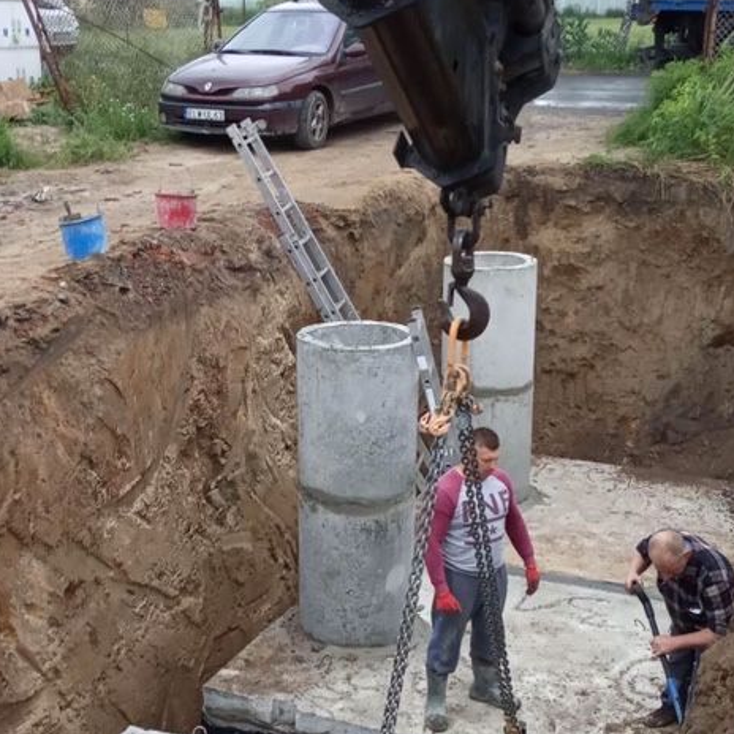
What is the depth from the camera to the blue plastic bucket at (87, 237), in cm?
752.3
